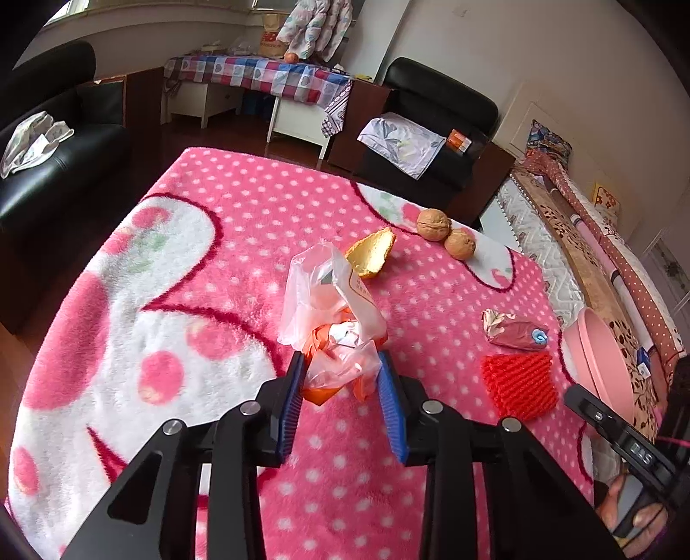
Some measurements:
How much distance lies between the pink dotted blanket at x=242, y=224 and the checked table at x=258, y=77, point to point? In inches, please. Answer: 57.2 inches.
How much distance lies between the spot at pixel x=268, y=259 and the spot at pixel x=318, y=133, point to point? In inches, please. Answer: 55.7 inches.
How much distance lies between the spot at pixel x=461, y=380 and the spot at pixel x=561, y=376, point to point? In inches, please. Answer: 6.7 inches.
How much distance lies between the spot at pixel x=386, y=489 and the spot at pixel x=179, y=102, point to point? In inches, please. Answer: 83.2 inches.
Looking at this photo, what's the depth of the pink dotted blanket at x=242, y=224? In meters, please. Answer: 0.208 meters.
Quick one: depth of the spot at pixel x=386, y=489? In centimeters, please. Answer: 11.9 centimeters.
